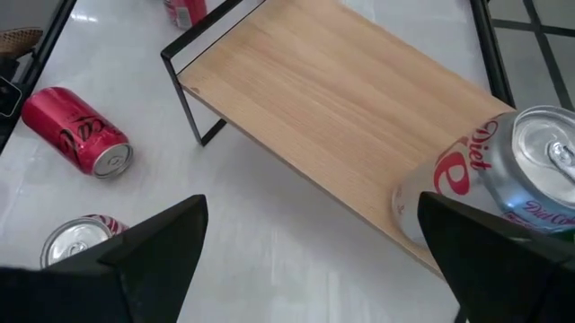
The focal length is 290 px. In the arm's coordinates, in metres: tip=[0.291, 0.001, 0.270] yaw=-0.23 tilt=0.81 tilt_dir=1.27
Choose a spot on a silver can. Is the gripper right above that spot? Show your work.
Silver can: pixel (504, 170)
Spot straight below the gripper: (278, 273)
Offset right in the picture ≈ 0.094 m
Offset up in the picture ≈ 0.025 m
Picture right, in the arm's axes = (cos(yaw), sin(yaw)) = (cos(-0.23), sin(-0.23)) = (0.974, -0.228)
Picture up, in the arm's axes = (-sin(yaw), cos(yaw)) = (0.228, 0.974)
Move = offset right * picture right + offset up * picture up = 0.094 * (0.974, -0.228) + 0.025 * (0.228, 0.974) = (0.097, 0.003) m
Target = tip + move = (0.291, 0.001) + (0.097, 0.003) = (0.388, 0.004) m
Distance to move = sqrt(0.097^2 + 0.003^2) = 0.097 m
Lined up (within 0.02 m)? 0.097 >= 0.02, so no
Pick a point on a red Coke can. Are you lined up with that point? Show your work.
Red Coke can: pixel (58, 116)
Spot straight below the gripper: (278, 273)
Offset right in the picture ≈ -0.260 m
Offset up in the picture ≈ 0.160 m
Picture right, in the arm's axes = (cos(yaw), sin(yaw)) = (cos(-0.23), sin(-0.23)) = (0.974, -0.228)
Picture up, in the arm's axes = (-sin(yaw), cos(yaw)) = (0.228, 0.974)
Move = offset right * picture right + offset up * picture up = -0.260 * (0.974, -0.228) + 0.160 * (0.228, 0.974) = (-0.217, 0.215) m
Target = tip + move = (0.291, 0.001) + (-0.217, 0.215) = (0.074, 0.216) m
Distance to move = sqrt((-0.217)^2 + 0.215^2) = 0.305 m
Lined up (within 0.02 m)? 0.305 >= 0.02, so no
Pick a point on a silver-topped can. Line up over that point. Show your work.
Silver-topped can: pixel (91, 229)
Spot straight below the gripper: (278, 273)
Offset right in the picture ≈ -0.163 m
Offset up in the picture ≈ 0.022 m
Picture right, in the arm's axes = (cos(yaw), sin(yaw)) = (cos(-0.23), sin(-0.23)) = (0.974, -0.228)
Picture up, in the arm's axes = (-sin(yaw), cos(yaw)) = (0.228, 0.974)
Move = offset right * picture right + offset up * picture up = -0.163 * (0.974, -0.228) + 0.022 * (0.228, 0.974) = (-0.154, 0.059) m
Target = tip + move = (0.291, 0.001) + (-0.154, 0.059) = (0.137, 0.060) m
Distance to move = sqrt((-0.154)^2 + 0.059^2) = 0.165 m
Lined up before moving (within 0.02 m)? 0.165 >= 0.02, so no
